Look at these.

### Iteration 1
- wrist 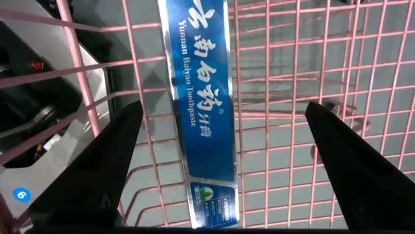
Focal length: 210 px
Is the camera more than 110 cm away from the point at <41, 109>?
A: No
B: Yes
A
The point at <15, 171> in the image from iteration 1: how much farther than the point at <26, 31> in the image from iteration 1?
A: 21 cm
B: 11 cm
B
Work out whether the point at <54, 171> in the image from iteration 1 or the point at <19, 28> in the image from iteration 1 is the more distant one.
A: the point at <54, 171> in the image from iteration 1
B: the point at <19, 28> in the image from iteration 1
A

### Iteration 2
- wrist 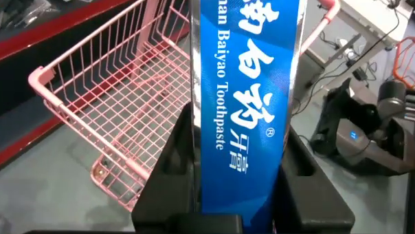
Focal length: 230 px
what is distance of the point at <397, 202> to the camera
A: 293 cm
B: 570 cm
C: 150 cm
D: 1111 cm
C

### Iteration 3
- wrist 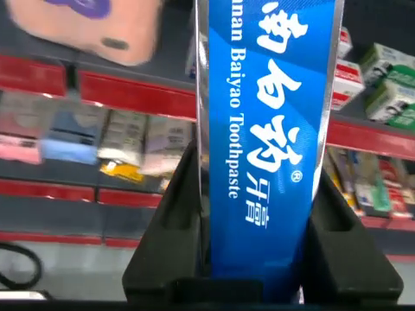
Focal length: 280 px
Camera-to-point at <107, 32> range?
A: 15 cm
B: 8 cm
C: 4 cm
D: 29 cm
D
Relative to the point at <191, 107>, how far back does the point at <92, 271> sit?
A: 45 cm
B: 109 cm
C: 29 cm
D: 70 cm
D

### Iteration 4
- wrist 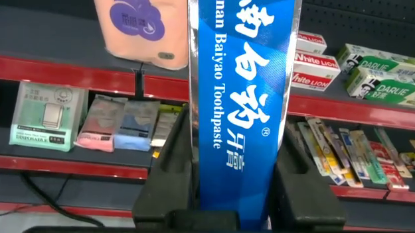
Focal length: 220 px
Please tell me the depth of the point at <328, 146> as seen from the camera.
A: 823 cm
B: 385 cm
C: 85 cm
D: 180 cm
C
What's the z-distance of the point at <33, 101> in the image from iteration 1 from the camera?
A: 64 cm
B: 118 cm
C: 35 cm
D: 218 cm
A

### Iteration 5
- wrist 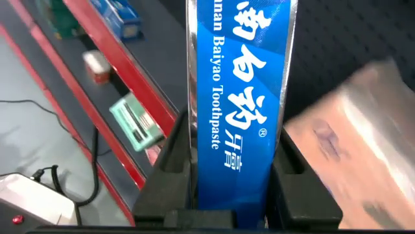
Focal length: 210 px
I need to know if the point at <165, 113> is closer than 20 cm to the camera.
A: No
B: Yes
A
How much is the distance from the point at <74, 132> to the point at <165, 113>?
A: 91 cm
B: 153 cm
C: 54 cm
A
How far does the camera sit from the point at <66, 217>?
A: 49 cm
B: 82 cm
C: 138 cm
B
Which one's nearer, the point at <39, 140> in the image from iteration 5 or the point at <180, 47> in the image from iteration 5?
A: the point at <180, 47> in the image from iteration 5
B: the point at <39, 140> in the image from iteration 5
A
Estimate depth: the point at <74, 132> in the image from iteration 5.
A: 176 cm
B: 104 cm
B
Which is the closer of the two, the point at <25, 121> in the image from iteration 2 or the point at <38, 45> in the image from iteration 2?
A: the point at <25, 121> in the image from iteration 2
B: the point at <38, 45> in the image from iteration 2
B
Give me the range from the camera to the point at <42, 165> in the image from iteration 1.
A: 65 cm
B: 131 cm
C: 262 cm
A
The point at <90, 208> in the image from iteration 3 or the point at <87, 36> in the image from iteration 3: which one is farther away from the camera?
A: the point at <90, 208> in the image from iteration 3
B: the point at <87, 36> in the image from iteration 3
A
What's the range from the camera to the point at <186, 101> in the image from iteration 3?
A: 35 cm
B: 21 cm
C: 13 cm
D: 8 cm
A
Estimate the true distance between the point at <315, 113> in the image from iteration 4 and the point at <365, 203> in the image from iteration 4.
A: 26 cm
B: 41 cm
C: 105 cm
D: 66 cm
C
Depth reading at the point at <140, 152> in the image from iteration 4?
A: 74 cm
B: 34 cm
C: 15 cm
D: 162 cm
A
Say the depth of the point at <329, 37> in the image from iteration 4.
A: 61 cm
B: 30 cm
A
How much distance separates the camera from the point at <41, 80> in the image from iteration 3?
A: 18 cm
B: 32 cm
B
